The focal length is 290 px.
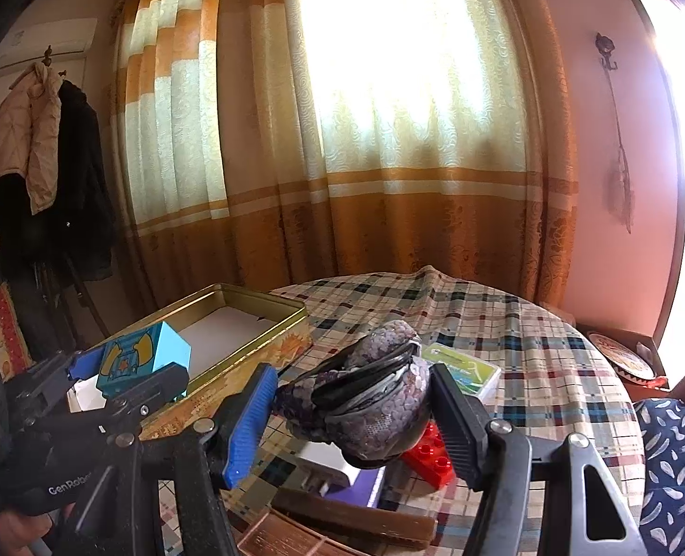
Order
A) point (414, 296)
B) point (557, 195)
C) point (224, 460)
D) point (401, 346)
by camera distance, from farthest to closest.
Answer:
point (557, 195)
point (414, 296)
point (401, 346)
point (224, 460)

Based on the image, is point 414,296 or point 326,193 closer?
point 414,296

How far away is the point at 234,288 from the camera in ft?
1.383

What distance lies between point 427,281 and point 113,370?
0.418 m

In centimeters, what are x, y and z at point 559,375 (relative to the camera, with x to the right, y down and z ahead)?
(20.7, 9.1, 20.7)

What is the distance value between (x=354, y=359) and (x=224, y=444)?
0.194ft

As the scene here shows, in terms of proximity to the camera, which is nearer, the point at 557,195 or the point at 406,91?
the point at 557,195

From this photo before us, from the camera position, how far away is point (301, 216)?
83.7 cm

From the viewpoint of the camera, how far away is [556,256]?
1.659 feet

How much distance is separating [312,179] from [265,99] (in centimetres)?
30.5

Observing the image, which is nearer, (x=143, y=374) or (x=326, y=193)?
(x=143, y=374)

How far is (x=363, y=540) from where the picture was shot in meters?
0.119

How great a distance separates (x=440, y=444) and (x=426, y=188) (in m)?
0.607

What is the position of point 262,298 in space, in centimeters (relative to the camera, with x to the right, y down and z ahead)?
(-11.0, 2.8, 38.8)

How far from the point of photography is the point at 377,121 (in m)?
0.637

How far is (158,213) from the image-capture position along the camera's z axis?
3.754 feet

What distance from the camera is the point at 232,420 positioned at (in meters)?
0.073

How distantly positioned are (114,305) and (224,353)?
1.669 meters

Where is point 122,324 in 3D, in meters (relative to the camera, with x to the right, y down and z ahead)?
(-1.429, 0.278, 1.452)

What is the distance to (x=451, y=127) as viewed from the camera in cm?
55.6

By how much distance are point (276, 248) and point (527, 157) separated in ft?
2.387

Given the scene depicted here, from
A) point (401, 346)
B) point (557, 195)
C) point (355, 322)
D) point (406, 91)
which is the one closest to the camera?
point (401, 346)

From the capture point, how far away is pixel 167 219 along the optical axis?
111.8cm
